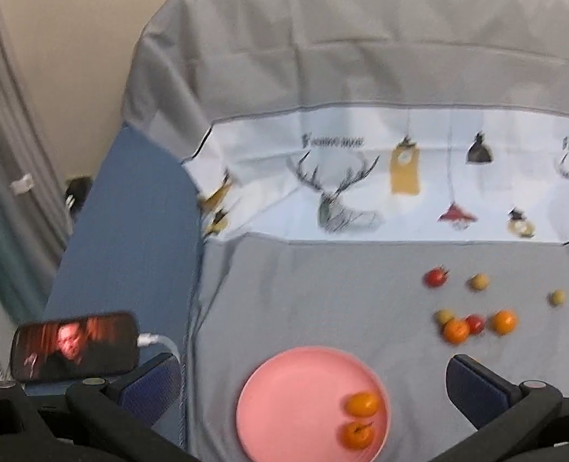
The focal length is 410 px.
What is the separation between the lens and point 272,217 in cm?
77.3

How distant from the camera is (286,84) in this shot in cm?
72.7

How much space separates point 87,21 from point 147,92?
31.0cm

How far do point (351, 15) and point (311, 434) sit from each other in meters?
0.687

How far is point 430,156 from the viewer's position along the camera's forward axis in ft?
2.619

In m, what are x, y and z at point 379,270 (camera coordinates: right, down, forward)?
(0.160, 0.066, 0.679)

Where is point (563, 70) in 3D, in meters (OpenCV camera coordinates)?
(0.600, -0.370, 0.694)

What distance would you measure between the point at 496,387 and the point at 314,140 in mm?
733

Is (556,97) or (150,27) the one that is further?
(556,97)

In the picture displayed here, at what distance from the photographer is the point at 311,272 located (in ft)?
2.245

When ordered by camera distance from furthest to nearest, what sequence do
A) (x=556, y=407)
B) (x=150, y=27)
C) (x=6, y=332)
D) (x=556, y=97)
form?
(x=6, y=332) > (x=556, y=97) > (x=150, y=27) > (x=556, y=407)

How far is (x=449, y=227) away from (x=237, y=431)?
0.530m

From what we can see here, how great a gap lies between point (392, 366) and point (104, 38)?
907 mm

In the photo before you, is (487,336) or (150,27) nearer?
(487,336)

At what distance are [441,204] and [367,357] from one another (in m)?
0.373

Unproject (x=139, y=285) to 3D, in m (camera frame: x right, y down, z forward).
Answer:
(-0.188, 0.067, 0.501)

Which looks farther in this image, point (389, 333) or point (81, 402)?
point (389, 333)

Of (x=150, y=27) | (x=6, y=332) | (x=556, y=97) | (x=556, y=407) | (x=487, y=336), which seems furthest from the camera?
(x=6, y=332)

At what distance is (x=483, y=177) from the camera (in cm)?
78.5

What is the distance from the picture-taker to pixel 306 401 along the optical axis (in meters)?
0.513

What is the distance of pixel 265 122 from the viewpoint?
759 millimetres

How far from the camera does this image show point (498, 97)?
73.7 centimetres

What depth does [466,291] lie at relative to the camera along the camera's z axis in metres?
0.633
